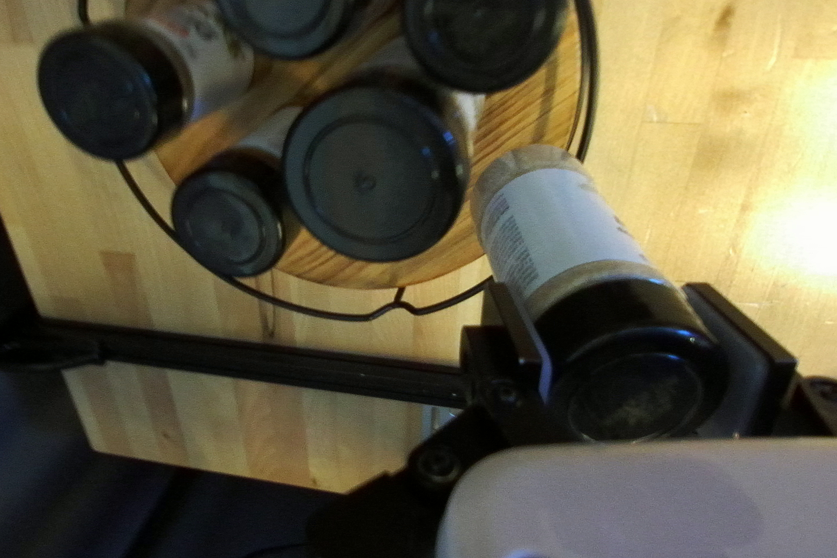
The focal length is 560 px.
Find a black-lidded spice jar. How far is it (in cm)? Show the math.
Location: (135, 74)
Edge pixels: (131, 18), (164, 137)
Size in pixels = √((164 - 131)² + (137 - 18)²) = 123 px
True size ≈ 4.3 cm
Depth = focal length × true size / size in pixels = 560 × 4.3 / 123 = 19.6 cm
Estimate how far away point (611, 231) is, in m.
0.15
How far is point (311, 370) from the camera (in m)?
0.39
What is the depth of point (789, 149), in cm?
27.1
